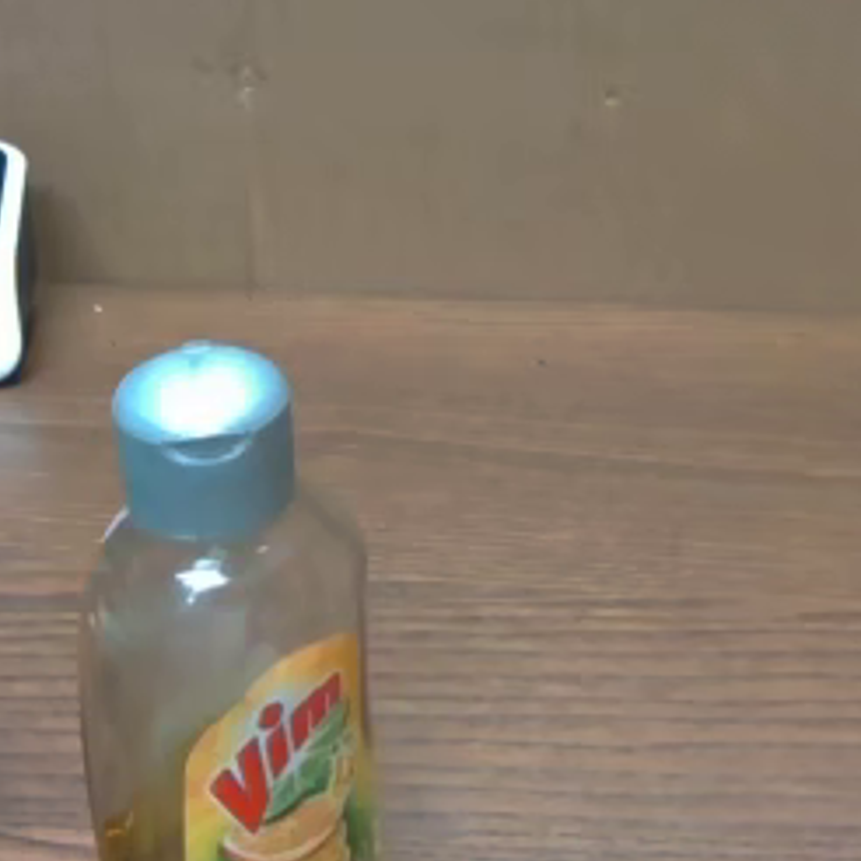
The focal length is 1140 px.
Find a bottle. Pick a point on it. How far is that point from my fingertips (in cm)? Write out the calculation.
Where the fingertips would meet: pixel (456, 757), depth: about 9.5 cm
Bottle: pixel (225, 680), depth: about 20.6 cm
Forward = object depth - fingertip depth = 20.6 - 9.5 = 11.1 cm
Right of the fingertips: about -4.2 cm
Down from the fingertips: about 2.7 cm
Total distance = sqrt(forward^2 + right^2 + down^2) = sqrt(11.1^2 + (-4.2)^2 + 2.7^2) = 12.2 cm
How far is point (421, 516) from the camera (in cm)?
44.4
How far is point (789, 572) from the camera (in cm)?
41.2
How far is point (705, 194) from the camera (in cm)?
59.5
